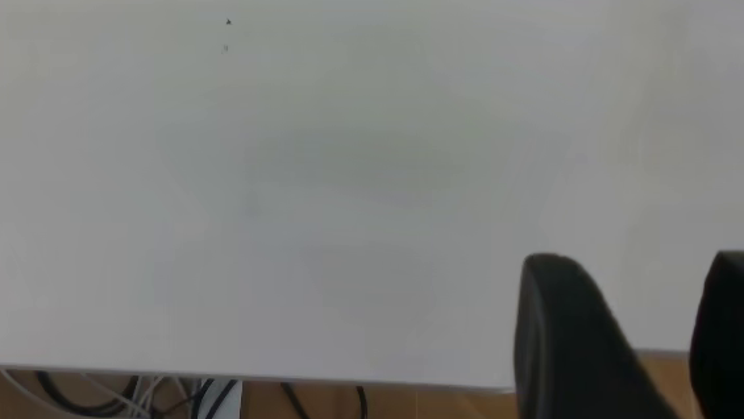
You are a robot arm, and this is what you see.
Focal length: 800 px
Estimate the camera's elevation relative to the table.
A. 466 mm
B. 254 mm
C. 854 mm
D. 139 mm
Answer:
A
